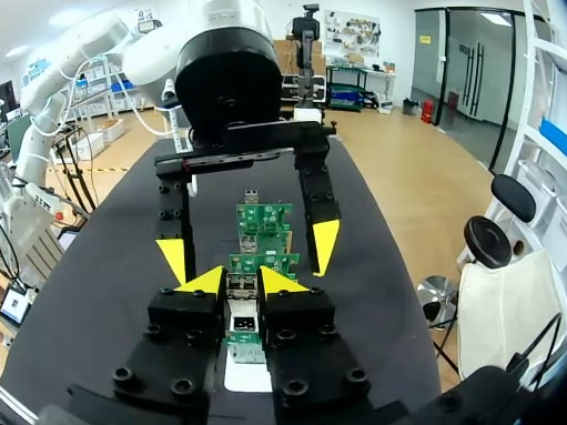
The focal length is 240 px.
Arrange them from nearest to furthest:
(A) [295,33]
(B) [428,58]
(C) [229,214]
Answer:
(C) [229,214] → (A) [295,33] → (B) [428,58]

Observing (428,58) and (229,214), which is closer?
(229,214)

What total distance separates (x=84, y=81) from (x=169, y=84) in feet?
12.29

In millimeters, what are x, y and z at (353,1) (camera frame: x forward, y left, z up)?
(2631, -1381, 3462)

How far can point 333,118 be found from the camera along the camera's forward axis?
3.24m

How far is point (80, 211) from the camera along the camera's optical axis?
0.71 metres

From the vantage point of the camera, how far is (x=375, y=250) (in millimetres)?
417

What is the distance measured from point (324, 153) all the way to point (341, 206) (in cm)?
35.6

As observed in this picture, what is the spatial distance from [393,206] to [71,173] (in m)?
2.49

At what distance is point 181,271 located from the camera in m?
0.14

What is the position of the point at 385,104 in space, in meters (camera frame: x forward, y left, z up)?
(3.625, -1.911, 1.852)

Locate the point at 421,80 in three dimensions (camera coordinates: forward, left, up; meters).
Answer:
(3.519, -2.860, 2.453)

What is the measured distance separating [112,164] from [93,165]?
1.097 feet

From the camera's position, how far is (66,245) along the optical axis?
0.79m

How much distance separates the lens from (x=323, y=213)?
160mm

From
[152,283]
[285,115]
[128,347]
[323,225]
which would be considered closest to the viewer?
[323,225]

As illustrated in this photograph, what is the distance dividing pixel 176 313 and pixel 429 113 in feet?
15.44

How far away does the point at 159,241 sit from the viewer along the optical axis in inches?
5.81

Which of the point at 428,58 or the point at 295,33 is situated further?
the point at 428,58

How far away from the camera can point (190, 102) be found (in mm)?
126

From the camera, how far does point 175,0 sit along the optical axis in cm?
229.8

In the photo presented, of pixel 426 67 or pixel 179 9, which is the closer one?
pixel 179 9

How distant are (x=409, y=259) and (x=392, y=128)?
2.45 meters
